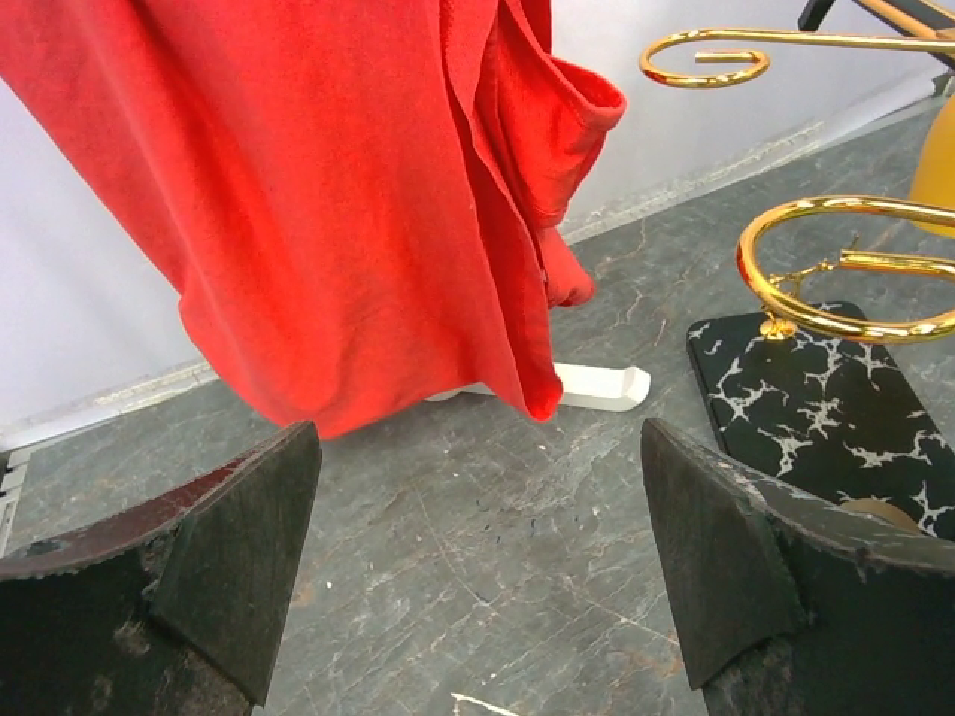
> how far sideways is the red cloth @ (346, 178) from the tool tip
left 68 millimetres
> In the direction the fingers point, how far is the red cloth ahead of the jaws?
180 millimetres
